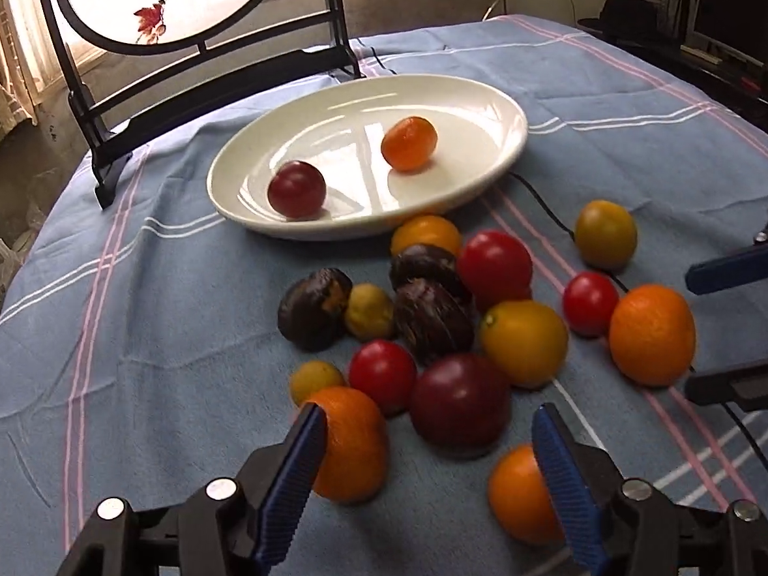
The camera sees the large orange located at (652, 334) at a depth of 14.7 cm.
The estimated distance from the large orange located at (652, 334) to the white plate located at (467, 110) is 27.7 cm.
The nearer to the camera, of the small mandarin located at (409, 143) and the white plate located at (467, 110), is the small mandarin.
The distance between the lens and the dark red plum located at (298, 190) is 23.7 cm.
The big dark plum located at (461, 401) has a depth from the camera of 14.1 cm.
